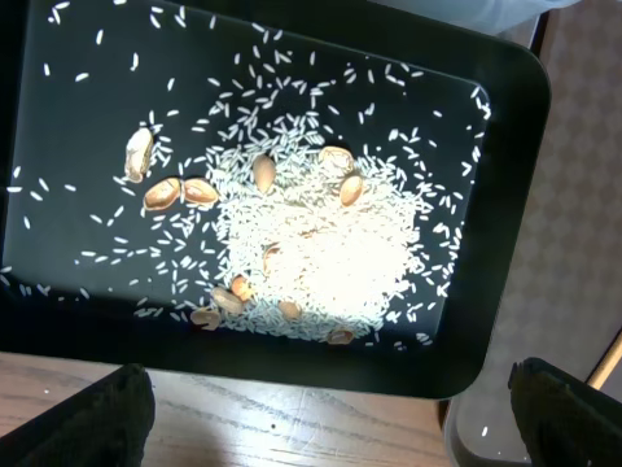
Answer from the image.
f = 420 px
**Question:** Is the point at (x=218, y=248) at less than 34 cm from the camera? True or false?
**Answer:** true

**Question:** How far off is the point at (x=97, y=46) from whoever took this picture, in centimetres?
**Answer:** approximately 21.4 cm

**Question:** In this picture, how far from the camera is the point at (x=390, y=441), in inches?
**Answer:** approximately 10.6 in

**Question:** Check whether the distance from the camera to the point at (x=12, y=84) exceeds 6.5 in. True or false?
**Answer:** true

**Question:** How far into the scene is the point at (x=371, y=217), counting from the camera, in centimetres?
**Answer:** approximately 24.2 cm

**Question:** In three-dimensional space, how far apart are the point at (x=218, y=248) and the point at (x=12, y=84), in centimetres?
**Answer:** approximately 12.7 cm

